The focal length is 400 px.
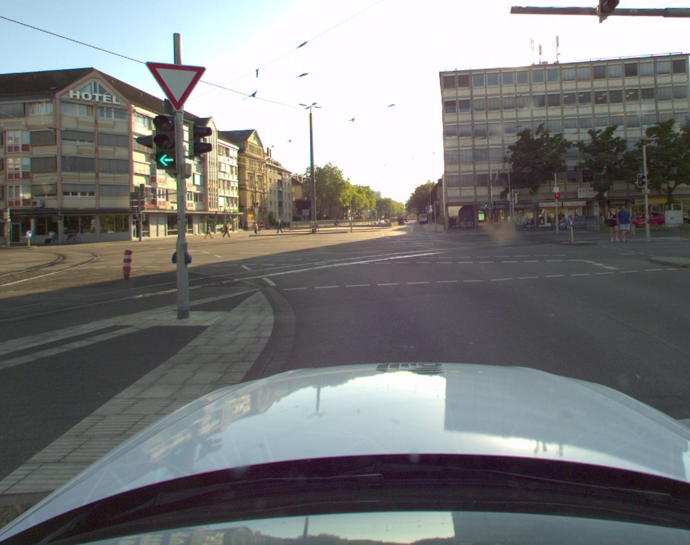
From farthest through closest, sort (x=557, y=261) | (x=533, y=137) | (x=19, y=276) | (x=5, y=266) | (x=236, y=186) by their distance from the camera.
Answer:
1. (x=236, y=186)
2. (x=533, y=137)
3. (x=5, y=266)
4. (x=19, y=276)
5. (x=557, y=261)

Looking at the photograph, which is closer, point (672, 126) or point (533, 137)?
point (672, 126)

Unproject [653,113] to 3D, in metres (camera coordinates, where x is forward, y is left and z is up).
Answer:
(39.78, -35.99, 17.87)

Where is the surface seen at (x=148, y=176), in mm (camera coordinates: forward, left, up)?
(55187, 24983, 12582)

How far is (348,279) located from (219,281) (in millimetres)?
3333

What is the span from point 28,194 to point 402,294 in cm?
5600

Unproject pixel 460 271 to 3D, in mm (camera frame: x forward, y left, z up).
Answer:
(10981, -3313, 23)

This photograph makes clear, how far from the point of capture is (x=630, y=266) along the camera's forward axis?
10.1 metres

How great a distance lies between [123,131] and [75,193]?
28.6ft

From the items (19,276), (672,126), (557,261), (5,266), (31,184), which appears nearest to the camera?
(557,261)

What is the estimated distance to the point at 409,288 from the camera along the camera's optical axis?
28.5 feet

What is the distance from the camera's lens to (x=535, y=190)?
41.1m

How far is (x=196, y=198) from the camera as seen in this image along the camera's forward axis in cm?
6882

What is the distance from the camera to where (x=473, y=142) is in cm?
4572

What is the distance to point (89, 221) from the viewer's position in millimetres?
57624

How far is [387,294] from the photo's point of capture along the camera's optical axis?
26.4 feet

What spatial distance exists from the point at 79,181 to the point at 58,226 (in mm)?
5599

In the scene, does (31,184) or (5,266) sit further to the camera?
(31,184)

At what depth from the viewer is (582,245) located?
16.5 metres

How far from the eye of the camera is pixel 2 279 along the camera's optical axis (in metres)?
14.4

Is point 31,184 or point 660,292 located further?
point 31,184

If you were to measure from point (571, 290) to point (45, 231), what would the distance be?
186 feet

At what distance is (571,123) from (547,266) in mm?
41654
